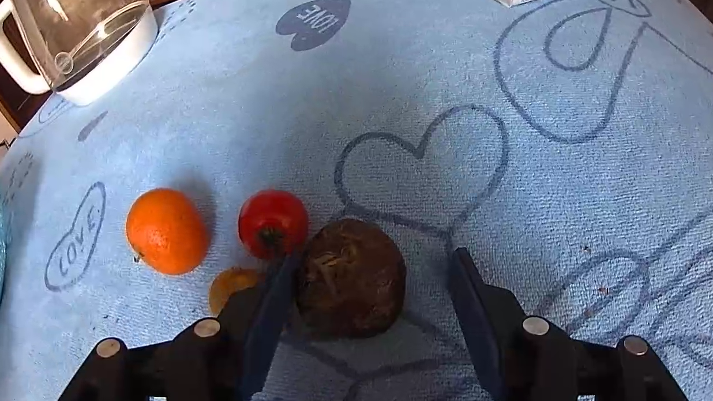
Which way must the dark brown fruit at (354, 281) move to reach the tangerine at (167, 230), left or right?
left
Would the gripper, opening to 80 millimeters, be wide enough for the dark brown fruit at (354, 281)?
yes
